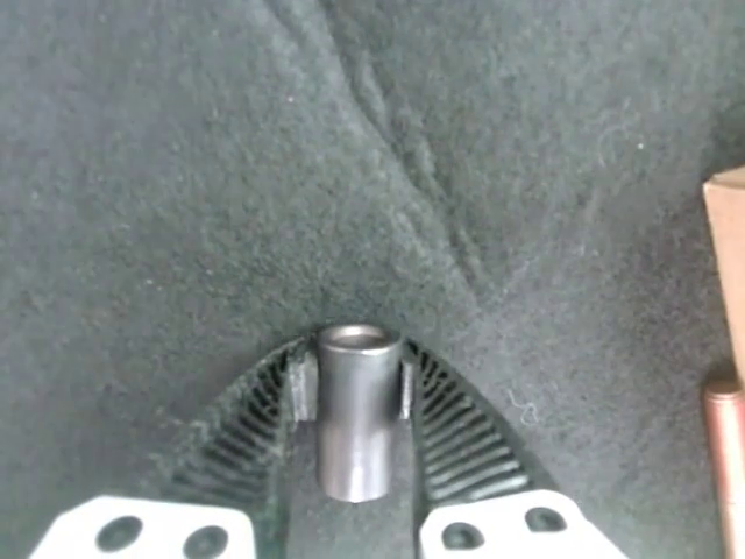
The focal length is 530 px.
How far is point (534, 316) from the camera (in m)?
0.147
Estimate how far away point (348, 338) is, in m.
0.123
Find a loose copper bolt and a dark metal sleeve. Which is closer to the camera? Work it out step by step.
Loose copper bolt: at (728, 467), depth ≈ 15.9 cm
Dark metal sleeve: at (357, 417), depth ≈ 11.8 cm
Compare the depths: 11.8 < 15.9
Answer: dark metal sleeve
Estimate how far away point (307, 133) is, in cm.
13.1
